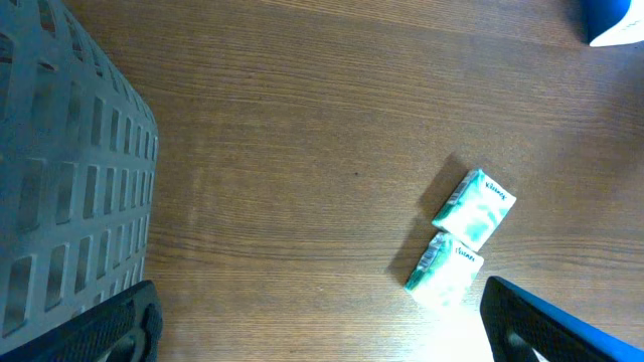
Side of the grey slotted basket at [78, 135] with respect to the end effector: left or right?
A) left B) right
A
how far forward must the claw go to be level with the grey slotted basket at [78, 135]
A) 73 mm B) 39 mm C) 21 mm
A
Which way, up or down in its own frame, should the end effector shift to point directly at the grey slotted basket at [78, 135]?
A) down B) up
B
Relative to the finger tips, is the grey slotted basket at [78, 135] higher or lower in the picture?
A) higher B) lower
A
